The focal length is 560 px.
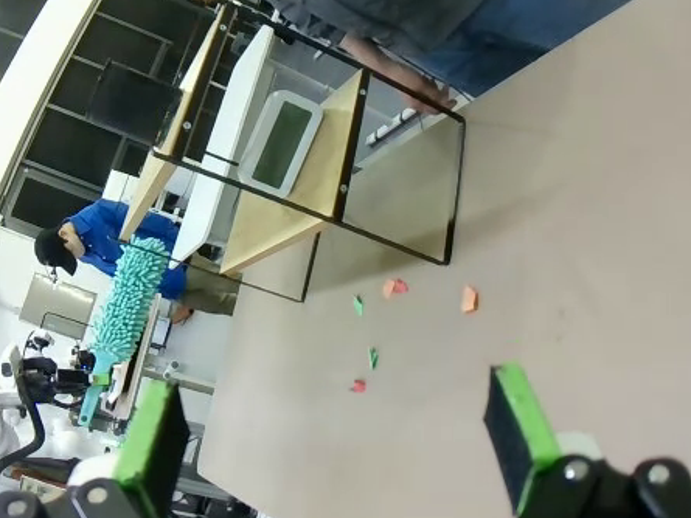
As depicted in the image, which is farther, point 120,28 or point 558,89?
point 120,28

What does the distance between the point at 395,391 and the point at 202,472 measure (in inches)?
27.91

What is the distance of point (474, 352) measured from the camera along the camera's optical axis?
56.5cm

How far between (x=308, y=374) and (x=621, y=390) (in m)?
0.56

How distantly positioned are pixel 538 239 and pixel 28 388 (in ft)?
3.08

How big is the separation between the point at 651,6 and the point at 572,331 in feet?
1.08

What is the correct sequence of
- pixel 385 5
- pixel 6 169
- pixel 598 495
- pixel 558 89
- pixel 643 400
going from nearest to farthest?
pixel 598 495, pixel 643 400, pixel 558 89, pixel 385 5, pixel 6 169

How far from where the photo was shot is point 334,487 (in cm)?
70.1

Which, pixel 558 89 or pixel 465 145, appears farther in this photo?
pixel 465 145

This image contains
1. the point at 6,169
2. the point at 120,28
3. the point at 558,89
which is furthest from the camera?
the point at 120,28

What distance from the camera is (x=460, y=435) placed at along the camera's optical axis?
53.9 centimetres

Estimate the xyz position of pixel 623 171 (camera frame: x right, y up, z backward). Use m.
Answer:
(0.251, 0.076, -0.456)

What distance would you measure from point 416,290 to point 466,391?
175 mm

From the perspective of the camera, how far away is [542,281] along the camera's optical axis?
0.51 m

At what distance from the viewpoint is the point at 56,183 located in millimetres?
4654

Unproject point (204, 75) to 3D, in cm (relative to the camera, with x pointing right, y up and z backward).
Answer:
(-14.3, 18.7, -53.4)

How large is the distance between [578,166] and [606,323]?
0.538 feet

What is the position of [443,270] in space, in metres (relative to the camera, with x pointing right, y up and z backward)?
(0.117, -0.014, -0.658)

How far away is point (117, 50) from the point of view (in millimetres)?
4800

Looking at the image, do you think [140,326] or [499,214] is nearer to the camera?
[499,214]

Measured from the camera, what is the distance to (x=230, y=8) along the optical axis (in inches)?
22.25

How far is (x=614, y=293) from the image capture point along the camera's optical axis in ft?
1.41

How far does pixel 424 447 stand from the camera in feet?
1.91
